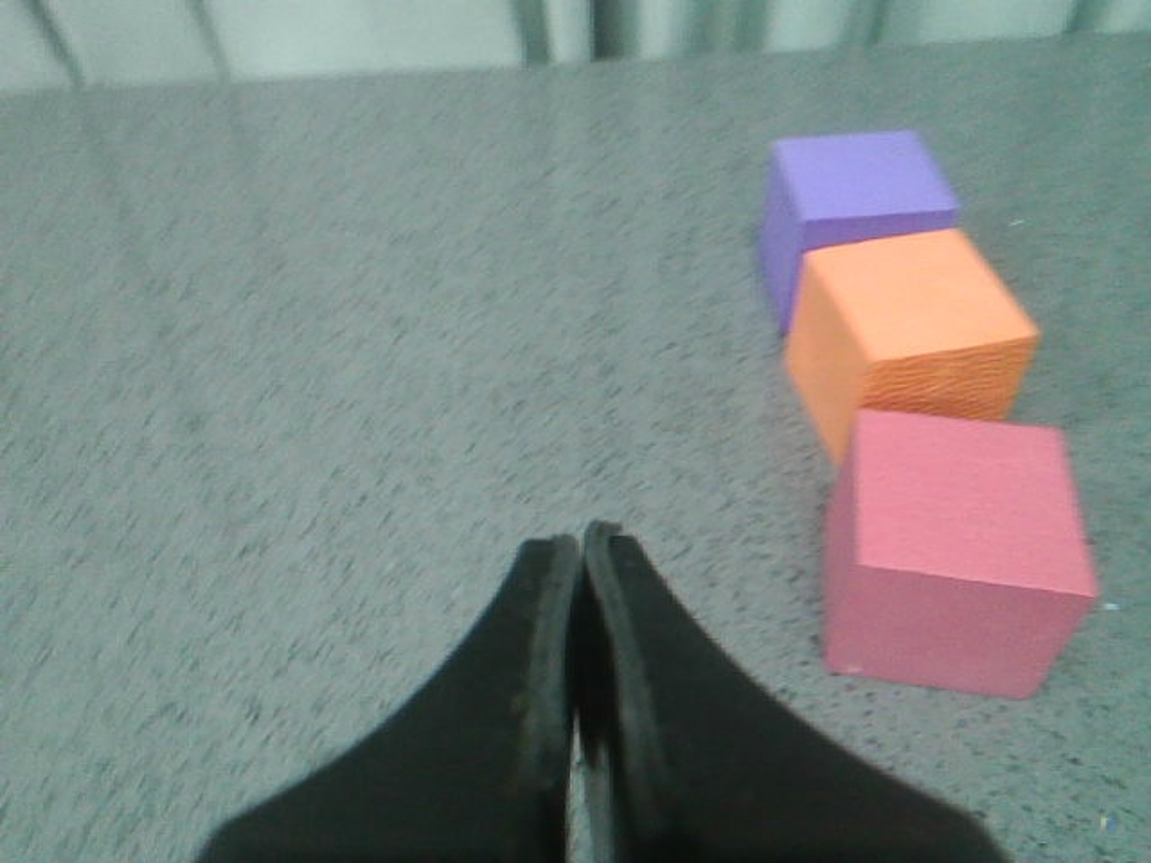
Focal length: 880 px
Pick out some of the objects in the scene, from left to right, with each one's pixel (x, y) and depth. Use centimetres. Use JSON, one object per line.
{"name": "purple cube", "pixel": [835, 189], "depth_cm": 36.4}
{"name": "orange cube", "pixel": [918, 322], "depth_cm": 30.4}
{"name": "pink cube", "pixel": [957, 558], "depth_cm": 23.7}

